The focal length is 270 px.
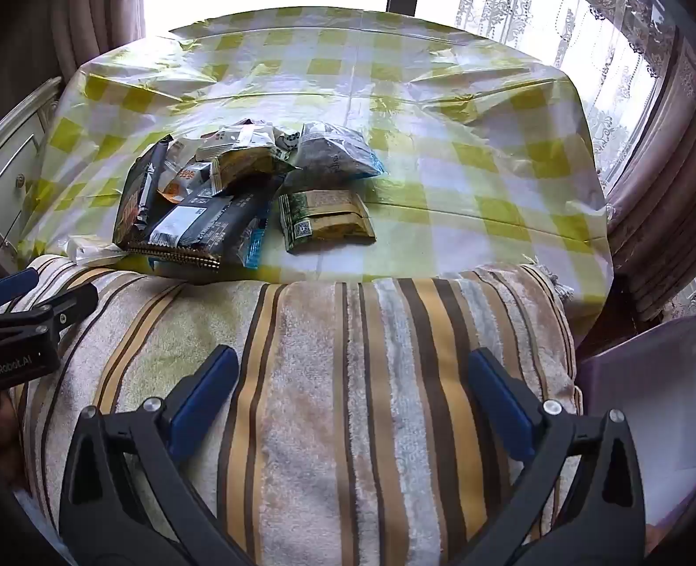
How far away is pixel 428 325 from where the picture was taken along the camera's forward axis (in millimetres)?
131

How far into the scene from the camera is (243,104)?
32.3 centimetres

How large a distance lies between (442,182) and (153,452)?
30.1cm

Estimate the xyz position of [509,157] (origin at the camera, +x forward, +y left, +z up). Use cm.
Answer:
(28.8, -21.7, 16.6)

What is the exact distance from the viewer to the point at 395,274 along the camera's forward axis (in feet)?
0.654

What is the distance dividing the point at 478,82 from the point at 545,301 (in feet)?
1.241

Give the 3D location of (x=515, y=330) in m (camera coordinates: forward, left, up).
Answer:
(0.122, -0.088, -0.026)

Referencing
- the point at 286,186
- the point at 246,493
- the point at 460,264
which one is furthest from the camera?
the point at 286,186

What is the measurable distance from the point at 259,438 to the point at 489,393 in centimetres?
9.2

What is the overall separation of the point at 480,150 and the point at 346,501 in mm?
383

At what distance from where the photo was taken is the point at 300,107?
0.320m

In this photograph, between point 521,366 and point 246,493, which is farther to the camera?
point 521,366

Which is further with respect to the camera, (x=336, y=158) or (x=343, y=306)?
(x=336, y=158)

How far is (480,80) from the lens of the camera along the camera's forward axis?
30.0cm

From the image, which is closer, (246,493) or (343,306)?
(246,493)

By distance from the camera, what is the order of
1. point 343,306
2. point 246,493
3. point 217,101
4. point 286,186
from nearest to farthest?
point 246,493 → point 343,306 → point 286,186 → point 217,101

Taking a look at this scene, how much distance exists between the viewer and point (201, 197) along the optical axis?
174 millimetres

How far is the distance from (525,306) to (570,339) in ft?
0.131

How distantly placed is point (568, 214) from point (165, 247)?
16.11 inches

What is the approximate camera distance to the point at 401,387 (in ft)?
0.364

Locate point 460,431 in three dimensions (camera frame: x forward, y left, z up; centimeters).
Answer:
(9.5, -4.7, -6.3)

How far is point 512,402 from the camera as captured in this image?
2.82 inches

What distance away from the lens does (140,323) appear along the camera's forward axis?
11.4 cm
